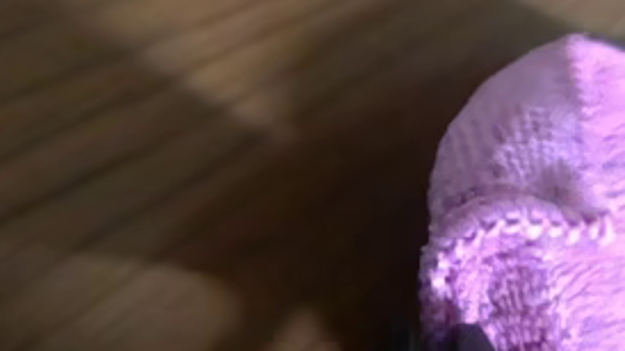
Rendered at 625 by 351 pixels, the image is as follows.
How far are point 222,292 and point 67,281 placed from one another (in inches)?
0.83

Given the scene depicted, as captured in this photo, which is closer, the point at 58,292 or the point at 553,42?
the point at 58,292

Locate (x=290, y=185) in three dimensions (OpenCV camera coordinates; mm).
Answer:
(-3, 1, 113)

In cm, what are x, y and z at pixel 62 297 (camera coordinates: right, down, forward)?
(-2.8, 1.3, 9.0)

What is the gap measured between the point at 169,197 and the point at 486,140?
0.055 meters

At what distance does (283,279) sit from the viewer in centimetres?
11.1

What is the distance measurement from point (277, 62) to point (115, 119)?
2.7 centimetres

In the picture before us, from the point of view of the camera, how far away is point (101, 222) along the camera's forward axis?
3.68 inches

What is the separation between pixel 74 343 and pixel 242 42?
45 millimetres

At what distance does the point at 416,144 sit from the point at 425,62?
0.016m

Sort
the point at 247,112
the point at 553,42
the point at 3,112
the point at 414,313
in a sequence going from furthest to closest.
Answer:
1. the point at 553,42
2. the point at 414,313
3. the point at 247,112
4. the point at 3,112

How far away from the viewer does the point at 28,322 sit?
8.8 cm

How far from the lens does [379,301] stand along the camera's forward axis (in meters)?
0.124

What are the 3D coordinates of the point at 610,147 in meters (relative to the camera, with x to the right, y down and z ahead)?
(0.071, -0.006, 0.169)

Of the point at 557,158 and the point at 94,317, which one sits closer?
the point at 94,317

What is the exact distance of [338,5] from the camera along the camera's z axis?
0.396 ft

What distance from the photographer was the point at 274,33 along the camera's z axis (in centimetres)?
11.2

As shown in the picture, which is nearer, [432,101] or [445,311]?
[445,311]

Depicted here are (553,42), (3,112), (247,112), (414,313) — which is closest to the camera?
(3,112)

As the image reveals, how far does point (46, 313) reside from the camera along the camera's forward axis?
3.51 inches

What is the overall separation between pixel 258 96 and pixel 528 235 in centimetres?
5.3

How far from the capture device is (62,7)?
91 mm

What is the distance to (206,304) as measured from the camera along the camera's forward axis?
10.2cm
